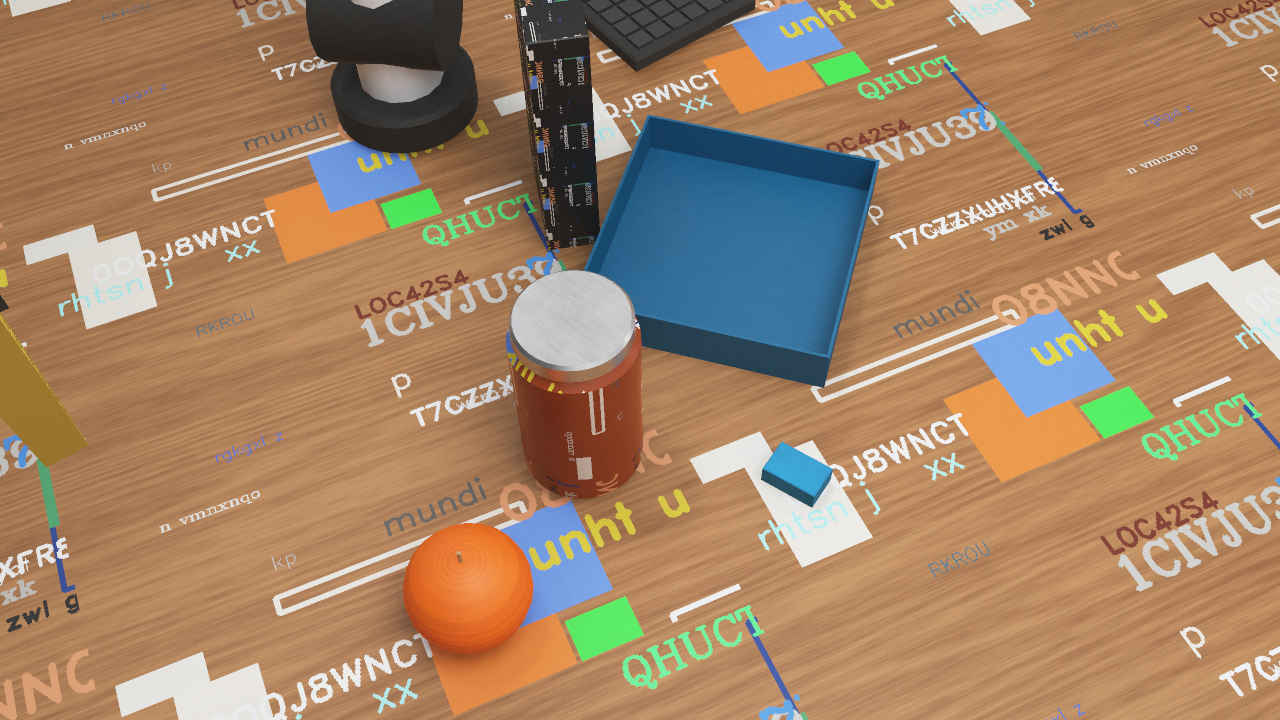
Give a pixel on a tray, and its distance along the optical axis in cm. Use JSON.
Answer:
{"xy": [736, 246], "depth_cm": 93.1}

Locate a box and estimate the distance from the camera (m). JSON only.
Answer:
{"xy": [560, 117], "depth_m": 0.828}

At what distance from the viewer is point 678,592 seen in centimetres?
77.3

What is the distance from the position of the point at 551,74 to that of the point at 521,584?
0.321 metres

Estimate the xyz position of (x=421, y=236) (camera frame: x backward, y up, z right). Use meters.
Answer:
(-0.944, 0.093, -0.165)

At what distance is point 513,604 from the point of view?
2.343ft

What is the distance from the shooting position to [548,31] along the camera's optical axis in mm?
780

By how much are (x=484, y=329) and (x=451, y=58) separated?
0.735 ft

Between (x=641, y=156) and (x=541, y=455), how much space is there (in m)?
0.297

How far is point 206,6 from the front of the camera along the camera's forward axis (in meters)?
1.103

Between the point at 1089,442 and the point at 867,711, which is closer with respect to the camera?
the point at 867,711

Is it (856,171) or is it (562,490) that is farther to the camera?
(856,171)

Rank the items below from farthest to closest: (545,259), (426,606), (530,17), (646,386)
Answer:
(545,259) → (646,386) → (530,17) → (426,606)

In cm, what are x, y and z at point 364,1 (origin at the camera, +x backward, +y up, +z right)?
(-89.9, 25.8, -19.8)

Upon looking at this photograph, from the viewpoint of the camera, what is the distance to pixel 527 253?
36.74 inches

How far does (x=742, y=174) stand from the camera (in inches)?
38.32

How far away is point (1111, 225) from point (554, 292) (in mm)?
465

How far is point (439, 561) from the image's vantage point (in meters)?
0.711

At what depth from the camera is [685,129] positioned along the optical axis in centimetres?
96.5
